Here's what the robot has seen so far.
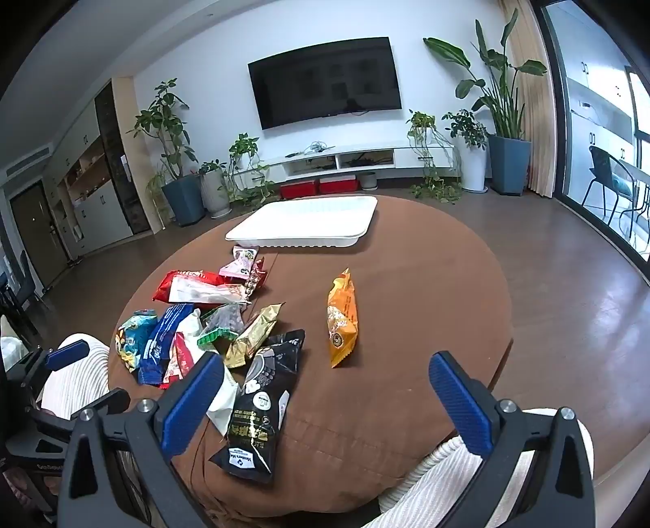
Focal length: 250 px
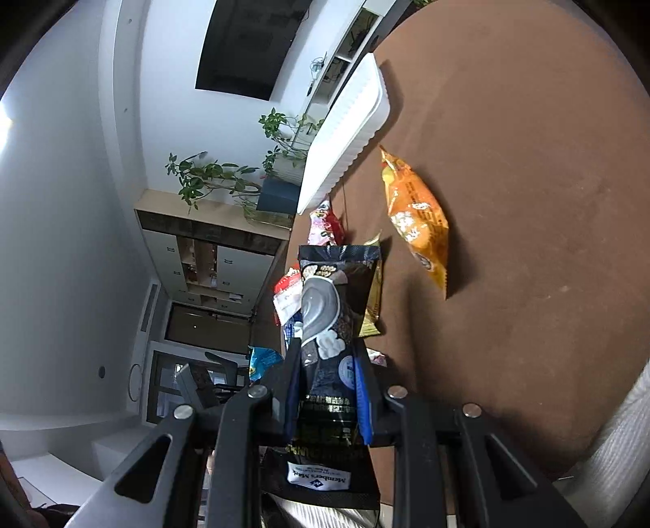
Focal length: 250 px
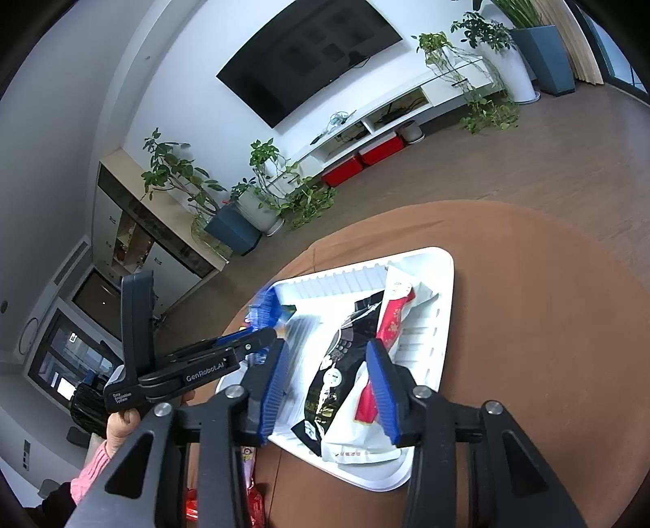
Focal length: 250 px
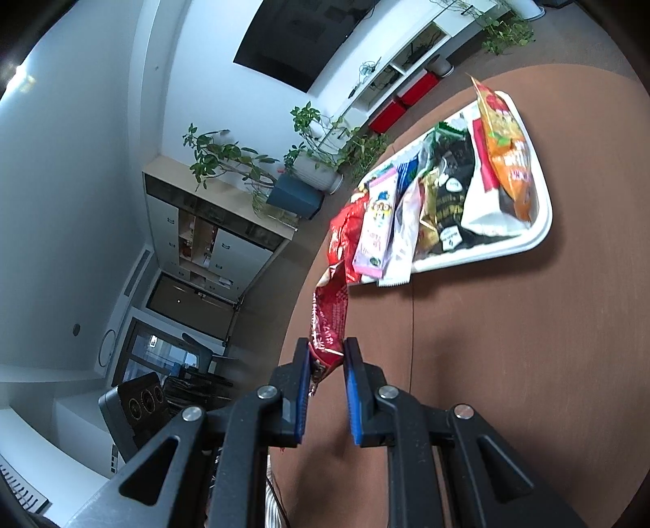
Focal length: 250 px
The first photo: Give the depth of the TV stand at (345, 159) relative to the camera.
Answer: 222.2 cm from the camera.
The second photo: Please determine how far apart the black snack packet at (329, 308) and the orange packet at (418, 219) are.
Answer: Straight line: 8.4 cm.
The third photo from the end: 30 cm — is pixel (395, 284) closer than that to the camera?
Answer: yep
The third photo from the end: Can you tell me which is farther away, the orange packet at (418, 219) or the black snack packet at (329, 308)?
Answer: the orange packet
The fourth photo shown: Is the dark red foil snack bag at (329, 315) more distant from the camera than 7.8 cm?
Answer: yep
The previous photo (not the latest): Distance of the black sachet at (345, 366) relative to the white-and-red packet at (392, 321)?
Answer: Roughly 5.2 cm.
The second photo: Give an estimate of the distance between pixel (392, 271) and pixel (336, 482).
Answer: ~16.7 cm
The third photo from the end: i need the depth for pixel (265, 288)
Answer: It's 447.8 cm away.
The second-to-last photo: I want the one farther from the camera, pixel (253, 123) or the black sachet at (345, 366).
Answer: I'd go with pixel (253, 123).
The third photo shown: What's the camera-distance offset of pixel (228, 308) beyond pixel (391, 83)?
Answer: Roughly 62.7 cm farther from the camera.
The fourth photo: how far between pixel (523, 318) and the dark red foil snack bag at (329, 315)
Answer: Roughly 12.7 cm in a straight line.
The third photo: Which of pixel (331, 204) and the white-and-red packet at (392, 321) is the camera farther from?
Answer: Pixel (331, 204) is more distant.
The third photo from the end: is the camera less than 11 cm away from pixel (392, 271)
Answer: nope
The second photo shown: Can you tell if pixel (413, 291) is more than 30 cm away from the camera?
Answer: nope
